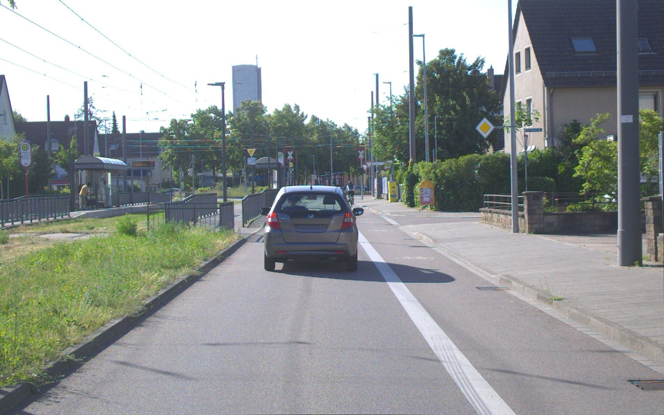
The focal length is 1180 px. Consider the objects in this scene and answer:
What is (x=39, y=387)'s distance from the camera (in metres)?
8.67

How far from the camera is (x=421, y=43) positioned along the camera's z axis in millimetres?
64263

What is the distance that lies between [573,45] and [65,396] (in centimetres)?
5251

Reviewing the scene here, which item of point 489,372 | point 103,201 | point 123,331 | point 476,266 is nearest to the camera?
point 489,372

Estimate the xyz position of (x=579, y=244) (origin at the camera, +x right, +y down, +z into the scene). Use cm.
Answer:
(538, 88, 2556)

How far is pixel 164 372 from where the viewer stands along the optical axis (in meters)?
9.74

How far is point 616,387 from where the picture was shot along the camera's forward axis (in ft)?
30.3

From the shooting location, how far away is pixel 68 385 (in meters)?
9.05

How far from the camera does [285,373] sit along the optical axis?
986cm

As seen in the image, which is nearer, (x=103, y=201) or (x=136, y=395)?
(x=136, y=395)

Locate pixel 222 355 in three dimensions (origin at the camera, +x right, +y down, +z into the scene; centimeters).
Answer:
(-97, 137, 1073)

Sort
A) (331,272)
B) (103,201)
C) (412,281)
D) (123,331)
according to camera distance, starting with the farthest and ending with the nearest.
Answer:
(103,201) > (331,272) > (412,281) > (123,331)

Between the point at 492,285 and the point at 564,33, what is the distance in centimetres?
4307

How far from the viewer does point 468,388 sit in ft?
29.7

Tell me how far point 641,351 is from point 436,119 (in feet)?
199

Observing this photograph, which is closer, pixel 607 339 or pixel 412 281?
pixel 607 339

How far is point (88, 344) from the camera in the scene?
1064cm

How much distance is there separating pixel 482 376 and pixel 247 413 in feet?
8.22

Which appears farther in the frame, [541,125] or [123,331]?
[541,125]

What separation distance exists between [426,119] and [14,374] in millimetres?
64036

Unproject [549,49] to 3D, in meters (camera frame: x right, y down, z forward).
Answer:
(10.81, -7.53, 58.29)

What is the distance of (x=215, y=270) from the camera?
20.7 m

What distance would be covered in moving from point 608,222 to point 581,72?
2711 cm
